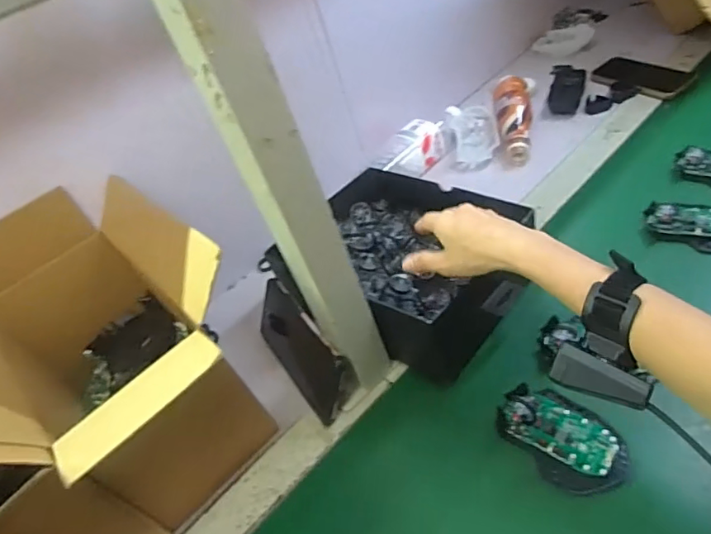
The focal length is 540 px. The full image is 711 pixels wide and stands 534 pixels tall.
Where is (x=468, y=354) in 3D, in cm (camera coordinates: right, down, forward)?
(11.7, 8.9, 54.2)

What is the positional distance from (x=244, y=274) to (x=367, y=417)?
1.006 ft

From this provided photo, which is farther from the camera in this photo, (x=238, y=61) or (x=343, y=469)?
(x=343, y=469)

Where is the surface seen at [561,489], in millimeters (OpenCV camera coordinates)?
(179, 193, 452)

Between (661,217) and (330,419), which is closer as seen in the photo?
(330,419)

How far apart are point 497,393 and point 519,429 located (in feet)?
0.134

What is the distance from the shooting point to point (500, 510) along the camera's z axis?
45.4cm

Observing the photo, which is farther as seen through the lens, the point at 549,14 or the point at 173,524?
the point at 549,14

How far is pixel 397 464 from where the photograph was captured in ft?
1.624

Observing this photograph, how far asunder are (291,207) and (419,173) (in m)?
0.454

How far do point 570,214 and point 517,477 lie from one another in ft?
1.162

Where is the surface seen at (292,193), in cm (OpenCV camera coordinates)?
(-4.3, -5.3, 39.2)

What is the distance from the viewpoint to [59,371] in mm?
624

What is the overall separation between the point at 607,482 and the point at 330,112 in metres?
0.565

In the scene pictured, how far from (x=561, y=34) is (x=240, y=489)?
98.4 cm

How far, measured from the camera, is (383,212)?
0.701 metres

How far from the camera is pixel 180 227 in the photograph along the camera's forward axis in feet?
1.622

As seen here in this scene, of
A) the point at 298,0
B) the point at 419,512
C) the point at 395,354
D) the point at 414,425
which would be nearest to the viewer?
the point at 419,512

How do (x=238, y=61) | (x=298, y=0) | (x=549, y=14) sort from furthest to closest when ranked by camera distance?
1. (x=549, y=14)
2. (x=298, y=0)
3. (x=238, y=61)

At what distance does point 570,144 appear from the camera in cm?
79.5

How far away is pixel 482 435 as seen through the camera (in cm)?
48.5

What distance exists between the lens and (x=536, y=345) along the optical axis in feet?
1.753

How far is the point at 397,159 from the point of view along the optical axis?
788 mm
